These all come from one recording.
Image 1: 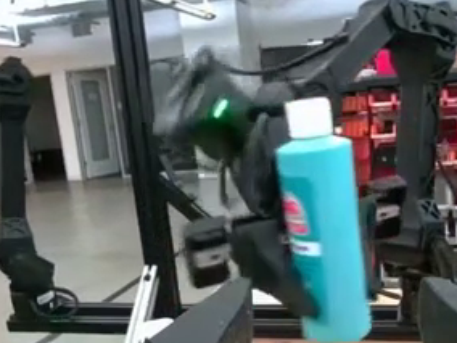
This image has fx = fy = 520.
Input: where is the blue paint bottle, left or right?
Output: right
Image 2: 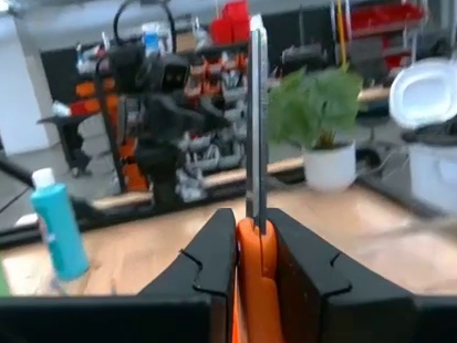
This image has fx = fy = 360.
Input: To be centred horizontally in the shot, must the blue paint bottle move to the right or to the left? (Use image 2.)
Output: right
